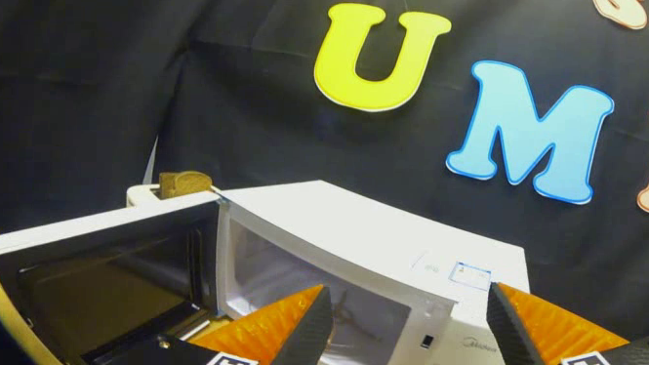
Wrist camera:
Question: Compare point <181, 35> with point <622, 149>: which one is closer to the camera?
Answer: Point <622, 149>

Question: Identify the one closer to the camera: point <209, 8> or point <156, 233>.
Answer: Point <156, 233>

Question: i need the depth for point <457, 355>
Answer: 0.219 m

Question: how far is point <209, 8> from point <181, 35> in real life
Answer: 0.158 m

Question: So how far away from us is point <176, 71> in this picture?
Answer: 0.924 m

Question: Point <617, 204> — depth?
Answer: 0.467 m

